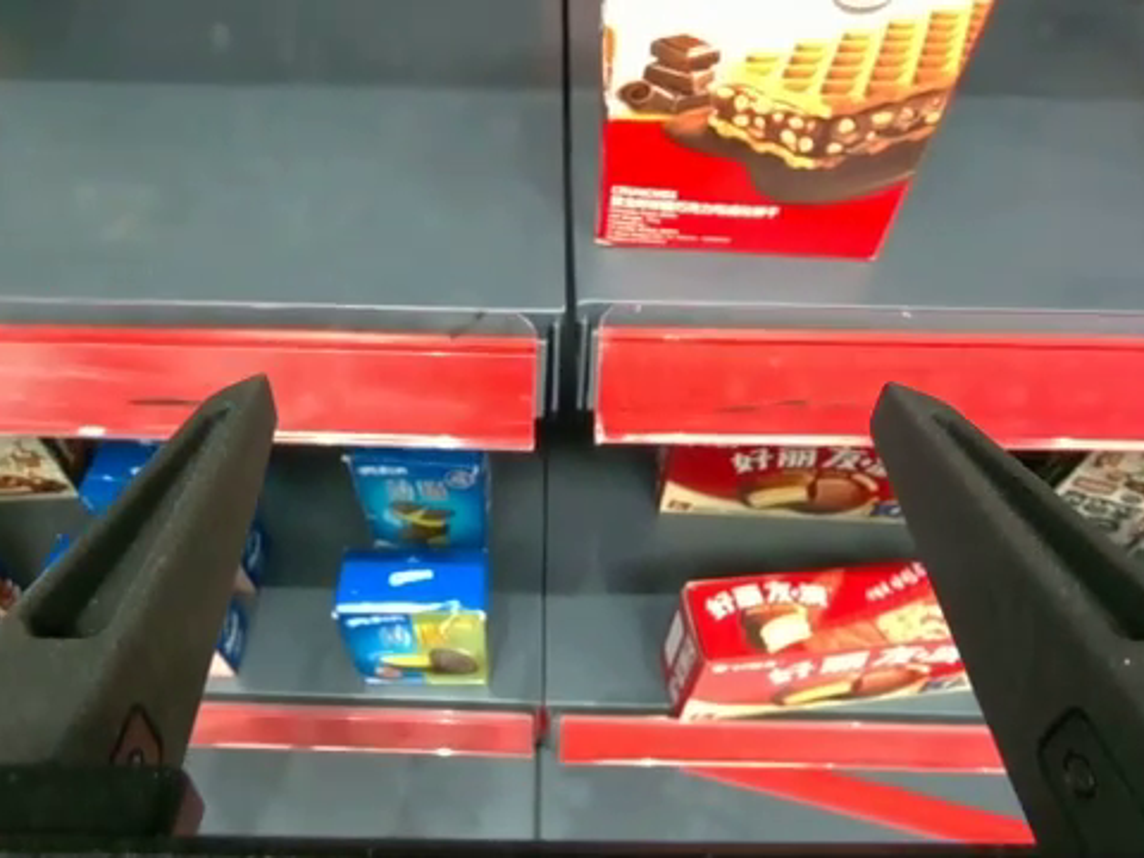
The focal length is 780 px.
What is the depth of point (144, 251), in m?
0.273
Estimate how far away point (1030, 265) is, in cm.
25.8
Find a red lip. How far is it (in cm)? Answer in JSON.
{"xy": [146, 370], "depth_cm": 25.8}
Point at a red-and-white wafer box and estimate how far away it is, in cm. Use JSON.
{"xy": [778, 120], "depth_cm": 21.9}
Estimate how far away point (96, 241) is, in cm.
27.5
